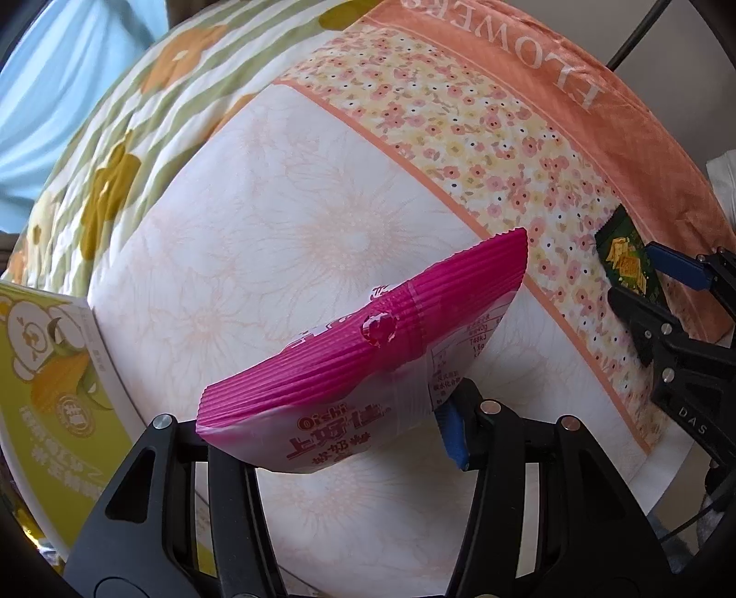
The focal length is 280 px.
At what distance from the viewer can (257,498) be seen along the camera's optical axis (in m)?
0.05

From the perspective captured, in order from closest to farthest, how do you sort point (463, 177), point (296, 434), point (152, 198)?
point (296, 434), point (463, 177), point (152, 198)

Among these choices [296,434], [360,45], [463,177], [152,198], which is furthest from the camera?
[152,198]

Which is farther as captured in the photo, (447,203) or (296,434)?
(447,203)

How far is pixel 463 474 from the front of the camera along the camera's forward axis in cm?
11.8

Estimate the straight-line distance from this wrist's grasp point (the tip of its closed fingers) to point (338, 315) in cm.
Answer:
2.4

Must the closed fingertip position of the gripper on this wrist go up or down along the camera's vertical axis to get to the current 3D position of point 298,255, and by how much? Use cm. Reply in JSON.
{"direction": "up", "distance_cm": 4.8}

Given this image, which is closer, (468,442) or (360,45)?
(468,442)

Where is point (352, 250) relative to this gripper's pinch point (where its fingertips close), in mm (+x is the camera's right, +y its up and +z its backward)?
(-7, 51, -11)

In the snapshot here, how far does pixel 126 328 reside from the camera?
147 millimetres

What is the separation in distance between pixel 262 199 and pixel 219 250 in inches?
1.55

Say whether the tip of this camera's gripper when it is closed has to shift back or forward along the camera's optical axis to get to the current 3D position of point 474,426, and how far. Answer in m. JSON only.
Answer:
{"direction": "back", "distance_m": 0.060}

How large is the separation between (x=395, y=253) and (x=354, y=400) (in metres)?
0.09

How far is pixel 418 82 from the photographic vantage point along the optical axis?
15.6 cm

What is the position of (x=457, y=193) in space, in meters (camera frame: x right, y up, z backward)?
(0.049, 0.048, -0.142)

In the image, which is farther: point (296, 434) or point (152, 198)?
point (152, 198)

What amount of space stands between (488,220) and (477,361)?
0.07 metres

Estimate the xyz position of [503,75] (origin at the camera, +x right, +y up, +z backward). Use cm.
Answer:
(10.3, 15.6, -15.2)

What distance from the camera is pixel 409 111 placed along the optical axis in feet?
0.50

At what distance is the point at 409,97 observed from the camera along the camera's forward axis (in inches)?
6.10

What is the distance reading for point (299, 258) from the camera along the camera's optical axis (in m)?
0.14

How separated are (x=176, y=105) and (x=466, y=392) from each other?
67.6 centimetres

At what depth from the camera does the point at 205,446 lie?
2.54 inches

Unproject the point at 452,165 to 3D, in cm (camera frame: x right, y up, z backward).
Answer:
(4.8, 6.5, -14.5)

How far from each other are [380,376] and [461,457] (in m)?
0.04

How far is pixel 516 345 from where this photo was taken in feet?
0.42

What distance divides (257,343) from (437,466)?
0.11 meters
